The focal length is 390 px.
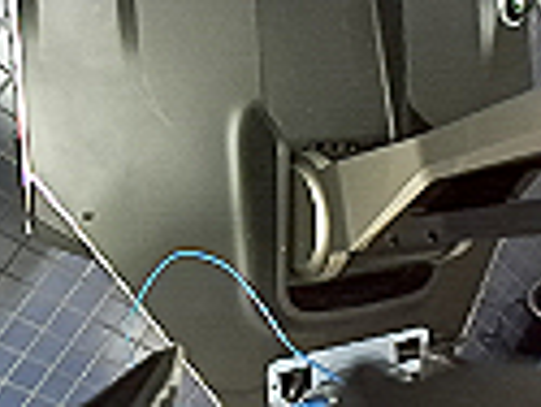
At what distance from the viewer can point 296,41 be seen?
468 millimetres

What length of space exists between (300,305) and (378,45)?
1.115ft

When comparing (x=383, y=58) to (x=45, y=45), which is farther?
(x=383, y=58)

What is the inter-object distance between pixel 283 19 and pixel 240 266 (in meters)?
0.293

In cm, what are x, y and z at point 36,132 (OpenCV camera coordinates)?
(-20.0, -6.1, 31.5)

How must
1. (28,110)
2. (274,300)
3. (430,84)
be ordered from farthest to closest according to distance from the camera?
1. (430,84)
2. (274,300)
3. (28,110)

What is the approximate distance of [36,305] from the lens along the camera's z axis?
0.598 m

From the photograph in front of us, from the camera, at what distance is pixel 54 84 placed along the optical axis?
0.321 metres

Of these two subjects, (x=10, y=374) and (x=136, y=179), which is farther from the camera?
(x=10, y=374)

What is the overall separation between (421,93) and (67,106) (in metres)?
0.408

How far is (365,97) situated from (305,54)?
9.3 cm

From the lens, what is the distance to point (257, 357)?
0.409 metres

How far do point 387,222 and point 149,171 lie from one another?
21.4 centimetres

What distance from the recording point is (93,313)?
2.100 ft

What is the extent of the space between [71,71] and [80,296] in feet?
1.421

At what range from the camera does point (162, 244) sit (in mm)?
362

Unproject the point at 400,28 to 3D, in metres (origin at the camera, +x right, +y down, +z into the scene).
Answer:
(0.156, -0.213, 0.493)

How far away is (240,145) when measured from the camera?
0.389 m

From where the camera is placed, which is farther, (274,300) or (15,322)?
(15,322)

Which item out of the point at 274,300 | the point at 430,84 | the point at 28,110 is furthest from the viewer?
the point at 430,84

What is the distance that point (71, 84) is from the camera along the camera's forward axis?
0.327 m

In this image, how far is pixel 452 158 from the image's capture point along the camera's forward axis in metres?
0.265

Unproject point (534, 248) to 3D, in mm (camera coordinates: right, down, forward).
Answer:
(743, 130, 1167)
